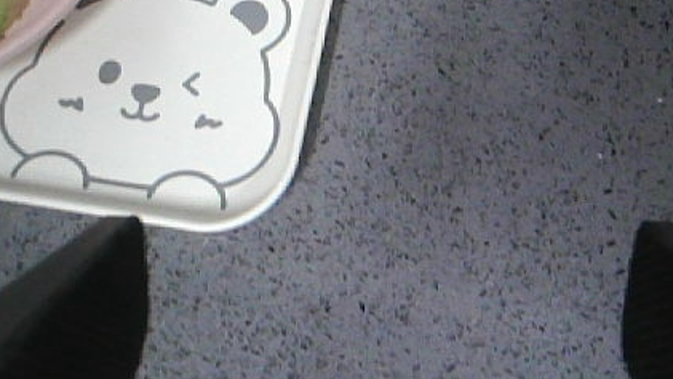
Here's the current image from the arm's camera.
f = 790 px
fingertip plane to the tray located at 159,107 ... 8 inches
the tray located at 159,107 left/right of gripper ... left
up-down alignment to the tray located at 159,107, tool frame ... down by 2 inches
